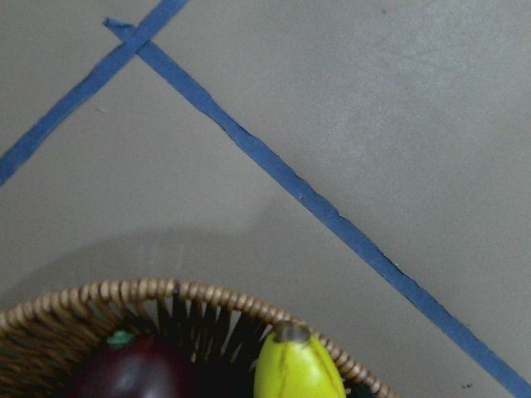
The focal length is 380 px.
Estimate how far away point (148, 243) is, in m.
0.186
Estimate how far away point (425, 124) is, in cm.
20.3
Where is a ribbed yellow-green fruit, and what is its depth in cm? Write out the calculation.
Pixel: (295, 368)
Endpoints: (258, 359), (331, 359)
Size in the image = 331 - 258 = 73 px
Actual size ~ 2.5 cm
Distance from the camera = focal length * actual size / size in the image = 380 * 2.5 / 73 = 13.0 cm
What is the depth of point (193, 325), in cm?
16.1
